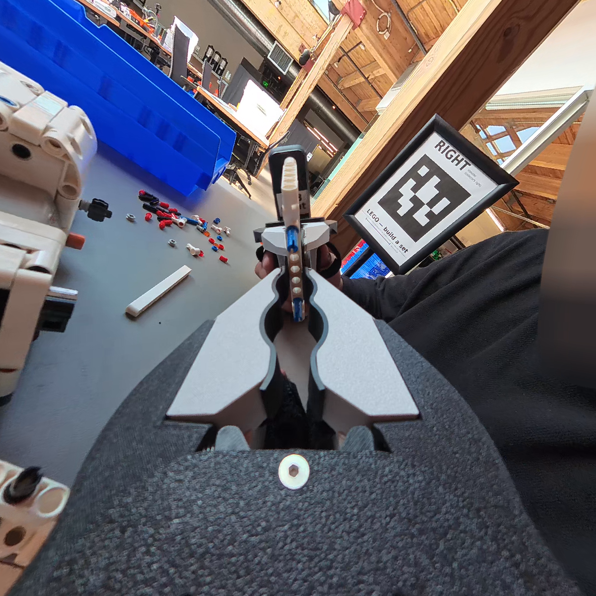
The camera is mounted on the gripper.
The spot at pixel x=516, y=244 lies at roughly 0.323 meters from the camera.
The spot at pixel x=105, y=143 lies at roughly 0.341 meters from the camera.
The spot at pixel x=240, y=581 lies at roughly 0.038 meters from the camera.
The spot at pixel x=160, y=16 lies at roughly 4.604 meters from the camera.
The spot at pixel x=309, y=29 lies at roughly 4.939 meters from the camera.
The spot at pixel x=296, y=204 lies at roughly 0.115 meters from the camera.
